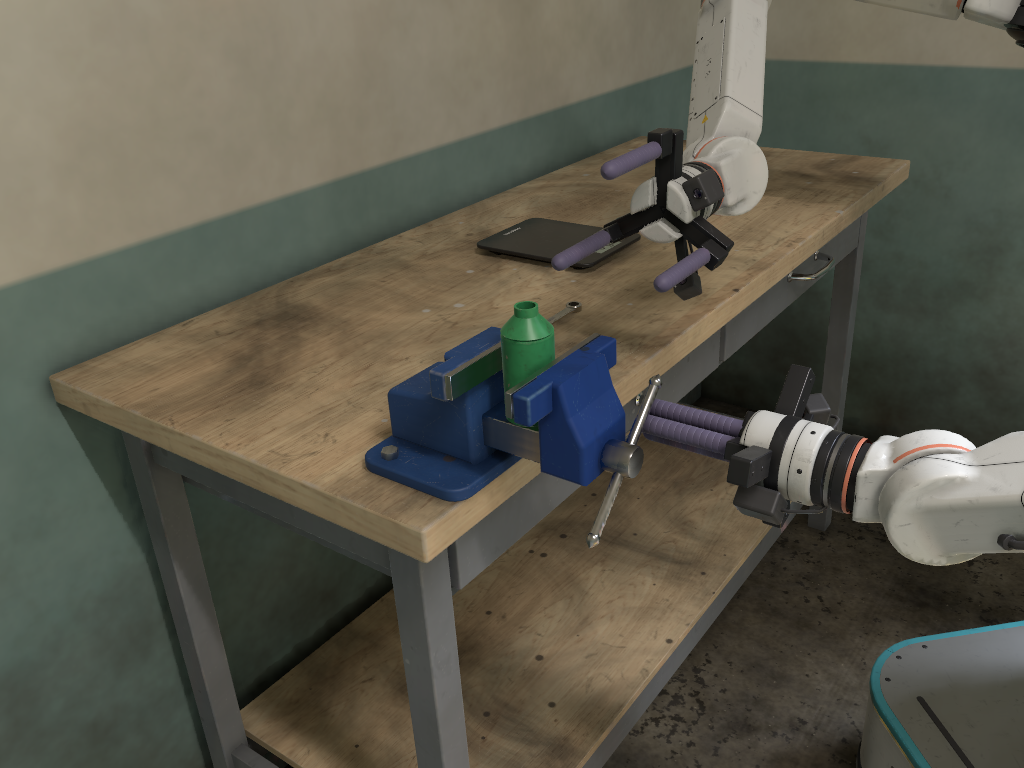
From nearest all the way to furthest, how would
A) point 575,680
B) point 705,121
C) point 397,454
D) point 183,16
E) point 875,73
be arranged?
point 397,454 → point 705,121 → point 183,16 → point 575,680 → point 875,73

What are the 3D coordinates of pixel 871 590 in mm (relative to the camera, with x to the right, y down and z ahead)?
(788, 453, 2042)

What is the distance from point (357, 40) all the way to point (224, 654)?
955mm

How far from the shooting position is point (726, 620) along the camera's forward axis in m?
1.981

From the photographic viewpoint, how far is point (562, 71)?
75.03 inches

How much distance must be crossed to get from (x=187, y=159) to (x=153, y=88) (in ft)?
0.330

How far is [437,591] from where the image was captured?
3.153 feet

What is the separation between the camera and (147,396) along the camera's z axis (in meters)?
1.090

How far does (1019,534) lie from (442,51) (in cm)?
126.3

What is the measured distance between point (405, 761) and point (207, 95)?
39.01 inches

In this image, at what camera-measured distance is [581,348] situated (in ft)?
2.773

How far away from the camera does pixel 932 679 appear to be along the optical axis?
4.781 ft

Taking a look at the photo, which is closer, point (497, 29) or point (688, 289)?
point (688, 289)

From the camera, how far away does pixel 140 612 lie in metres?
1.357

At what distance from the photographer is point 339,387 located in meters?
1.084

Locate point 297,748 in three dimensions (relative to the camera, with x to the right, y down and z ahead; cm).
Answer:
(-32.6, 55.5, 141.8)

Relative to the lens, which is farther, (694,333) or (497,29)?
(497,29)

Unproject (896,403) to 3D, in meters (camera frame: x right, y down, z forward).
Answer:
(1.042, 0.053, 2.526)

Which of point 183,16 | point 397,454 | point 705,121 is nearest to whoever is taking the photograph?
point 397,454

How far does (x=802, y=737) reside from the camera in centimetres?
169.3

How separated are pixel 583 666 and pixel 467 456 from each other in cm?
78.6

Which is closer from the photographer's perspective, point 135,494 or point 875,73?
point 135,494

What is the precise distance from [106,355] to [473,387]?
1.980 feet
